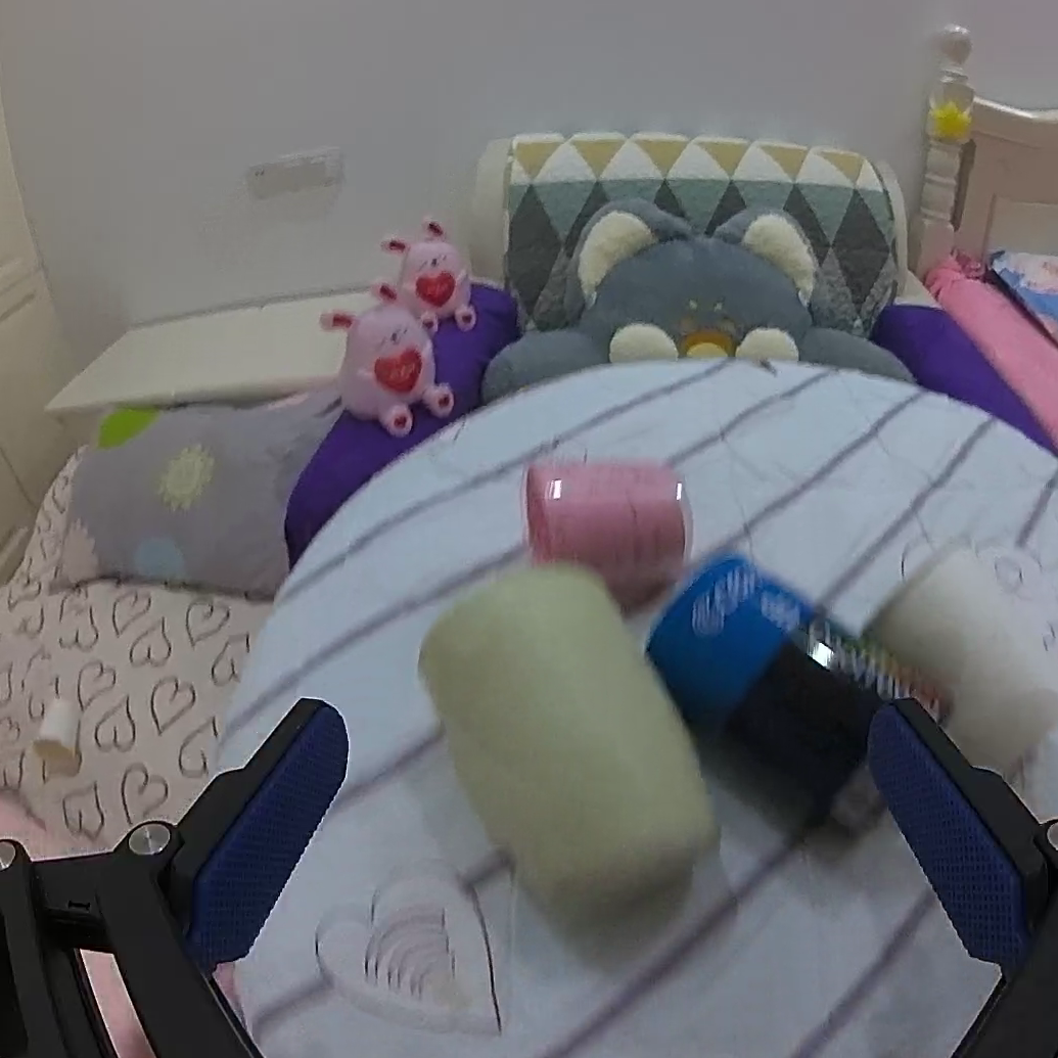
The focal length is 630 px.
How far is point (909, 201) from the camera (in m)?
1.027
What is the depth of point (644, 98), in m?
0.954
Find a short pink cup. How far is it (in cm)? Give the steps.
Pixel: (619, 520)
Endpoints: (529, 535), (689, 535)
Size in the image = 689 - 529 = 160 px
Real size: about 7.1 cm
Distance from the camera = focal length * real size / size in the image = 630 * 7.1 / 160 = 28.0 cm
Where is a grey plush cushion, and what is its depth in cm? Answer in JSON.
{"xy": [177, 493], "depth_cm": 84.1}
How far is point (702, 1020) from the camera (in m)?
0.158
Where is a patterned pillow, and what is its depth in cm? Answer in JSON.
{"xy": [705, 179], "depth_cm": 91.7}
